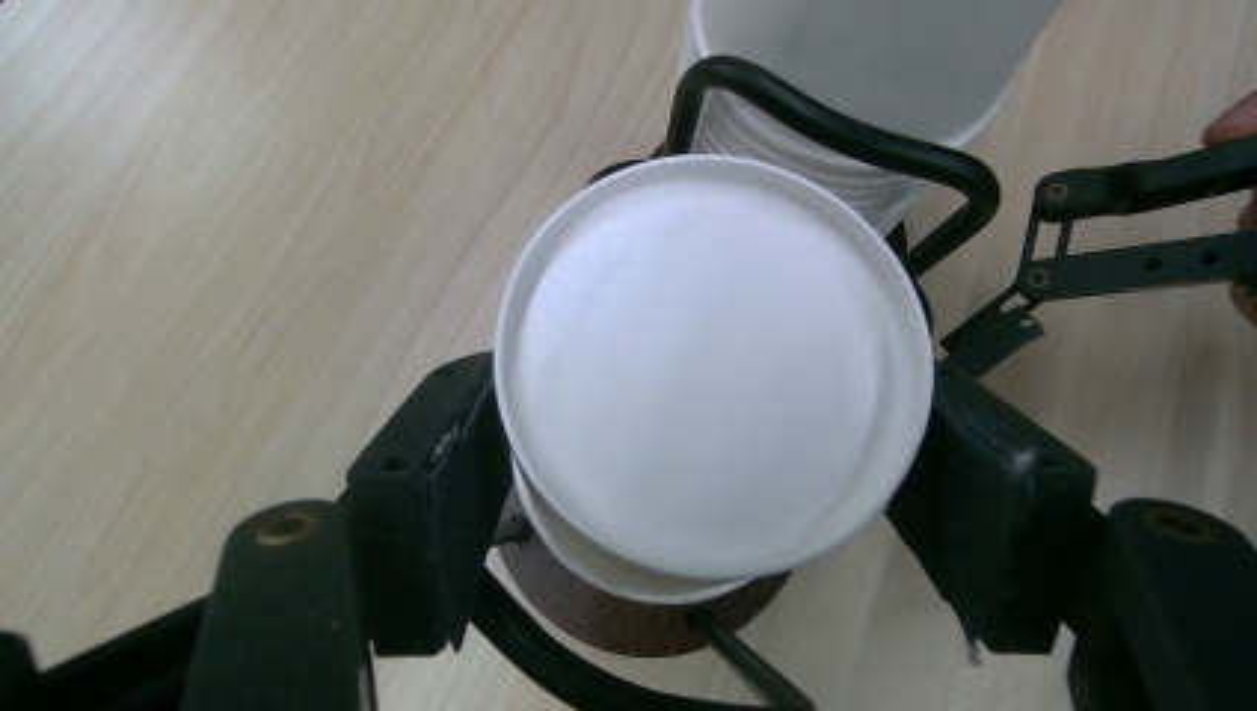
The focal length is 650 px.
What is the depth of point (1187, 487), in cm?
23.2
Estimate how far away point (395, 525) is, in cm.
6.9
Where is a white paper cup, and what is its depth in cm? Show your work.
Pixel: (712, 362)
Edges: (507, 436), (918, 299)
Size in the image = sqrt((918 - 507)**2 + (436 - 299)**2) = 433 px
Actual size ~ 5.4 cm
Depth = focal length * actual size / size in the image = 650 * 5.4 / 433 = 8.1 cm
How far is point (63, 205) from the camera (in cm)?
24.3
